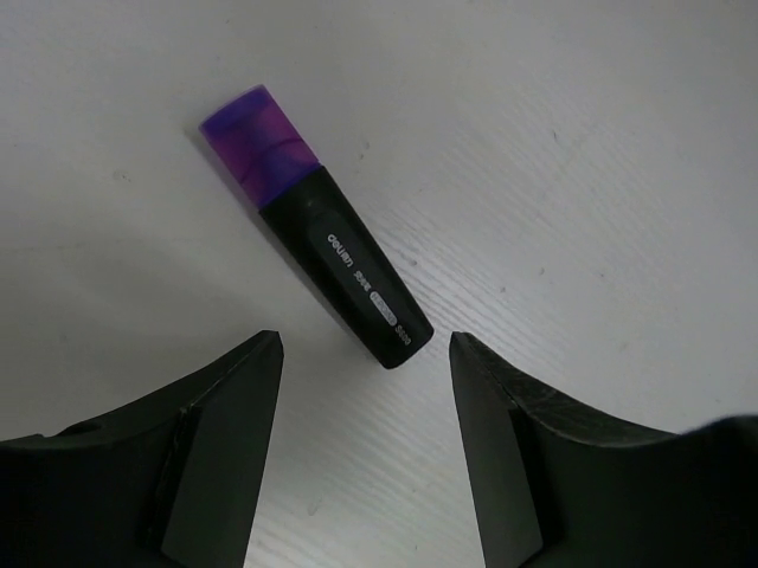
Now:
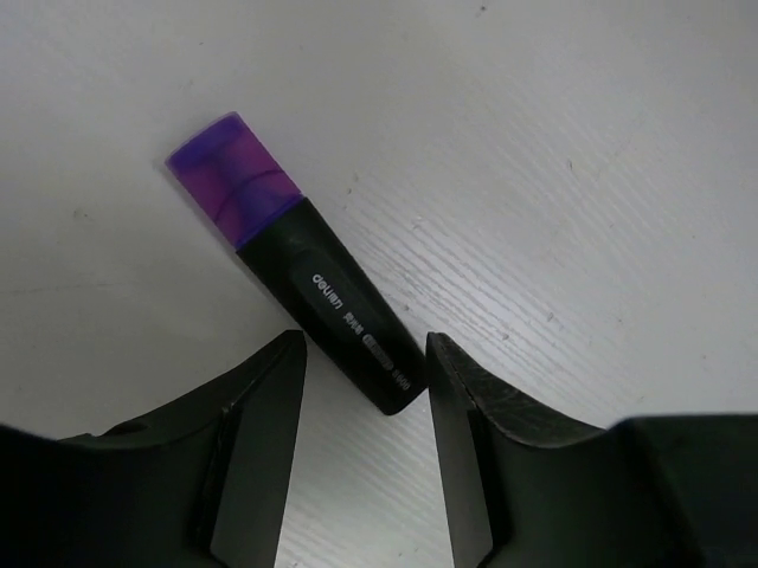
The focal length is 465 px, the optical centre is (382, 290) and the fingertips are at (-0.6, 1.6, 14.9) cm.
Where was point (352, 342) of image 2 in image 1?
[360, 298]
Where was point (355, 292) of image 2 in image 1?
[365, 253]
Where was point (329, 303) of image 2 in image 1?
[342, 261]
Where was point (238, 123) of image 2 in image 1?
[265, 95]
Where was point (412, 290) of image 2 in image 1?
[419, 247]
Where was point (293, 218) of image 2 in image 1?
[311, 183]
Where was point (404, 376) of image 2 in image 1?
[406, 332]
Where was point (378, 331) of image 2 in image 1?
[383, 290]
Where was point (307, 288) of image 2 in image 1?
[322, 246]
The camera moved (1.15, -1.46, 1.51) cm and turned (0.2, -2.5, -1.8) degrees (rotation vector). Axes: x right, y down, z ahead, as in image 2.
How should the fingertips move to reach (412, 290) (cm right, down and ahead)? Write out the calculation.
Same point in image 1: (419, 247)
Lens distortion: small
Without the rotation = (419, 247) rotated by (-0.2, 2.5, 1.8) degrees = (441, 250)
Disparity in y = 250 - 290 = -40 px
Pixels from centre = 250 - 290 = -40 px
Depth = (focal length · move down - pixels from centre · move ahead) / disparity = (465 · (-1.46) - (-40) · 1.51) / (-40) = (-678.9 - (-60.4)) / (-40) = -618.5 / (-40) = 15.5 cm
Right of the camera = (x - centre x) · depth / focal length = (412 - 382) · 15.5 / 465 = 1.0 cm
Down from the camera = (y - centre y) · depth / focal length = (290 - 290) · 15.5 / 465 = 0.0 cm
Offset = (right, down, depth) - fingertips = (1.0, 0.0, 15.5) - (-0.6, 1.6, 14.9) = (1.6, -1.6, 0.6) cm
Between the fingers? no
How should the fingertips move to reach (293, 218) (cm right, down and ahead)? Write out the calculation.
Same point in image 1: (311, 183)
Lens distortion: small
Without the rotation = (311, 183) rotated by (-0.2, 2.5, 1.8) degrees = (335, 183)
Disparity in x = 335 - 293 = 42 px
Pixels from centre = 335 - 382 = -47 px
Depth = (focal length · move right - pixels from centre · move ahead) / disparity = (465 · 1.15 - (-47) · 1.51) / 42 = (534.75 - (-70.97)) / 42 = 605.72 / 42 = 14.4 cm
Right of the camera = (x - centre x) · depth / focal length = (293 - 382) · 14.4 / 465 = -2.8 cm
Down from the camera = (y - centre y) · depth / focal length = (218 - 290) · 14.4 / 465 = -2.2 cm
Offset = (right, down, depth) - fingertips = (-2.8, -2.2, 14.4) - (-0.6, 1.6, 14.9) = (-2.2, -3.8, -0.5) cm
Between the fingers? no
